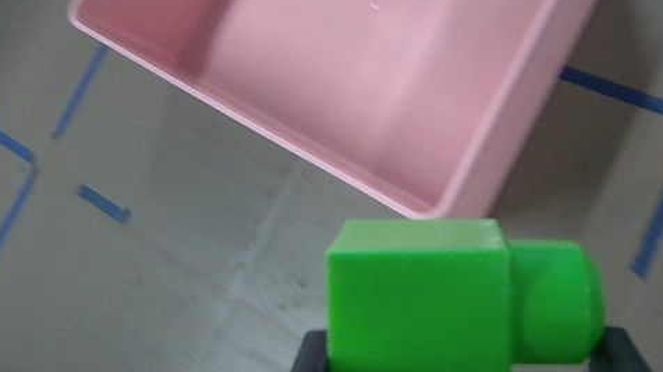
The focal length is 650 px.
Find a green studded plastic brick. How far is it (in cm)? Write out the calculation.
Location: (442, 303)
Edges: (329, 341), (596, 341)
Size in the image = 596 − 329 = 267 px
Physical size ≈ 5.8 cm
Depth = focal length × physical size ÷ size in the image = 650 × 5.8 ÷ 267 = 14.1 cm
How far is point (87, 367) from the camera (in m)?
0.534
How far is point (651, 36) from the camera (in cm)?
43.7
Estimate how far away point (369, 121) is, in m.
0.484
